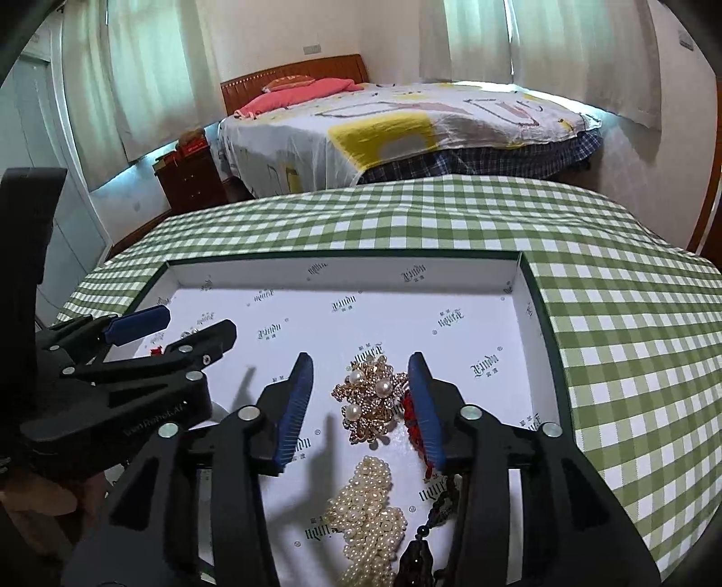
[INFO] range pixel column 218, row 230 to the gold pearl brooch near column 372, row 400 (inches): 13
[INFO] which nearer pixel column 326, row 174 vs the white-lined box near column 343, row 276: white-lined box near column 343, row 276
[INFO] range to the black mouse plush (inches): Black mouse plush not visible.
